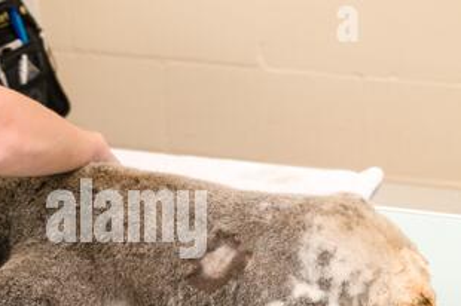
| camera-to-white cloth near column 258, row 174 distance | 7.6 ft |
